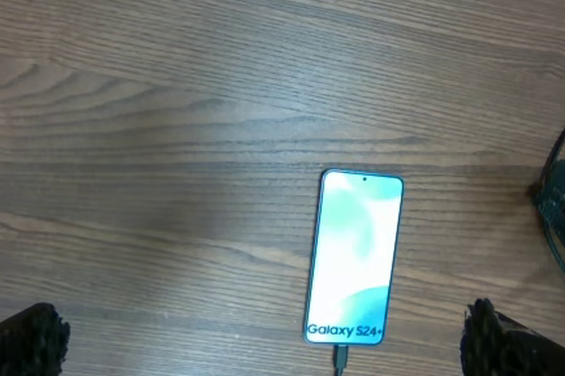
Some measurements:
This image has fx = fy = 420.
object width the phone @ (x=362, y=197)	3 inches.
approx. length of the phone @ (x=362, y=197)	6 inches.
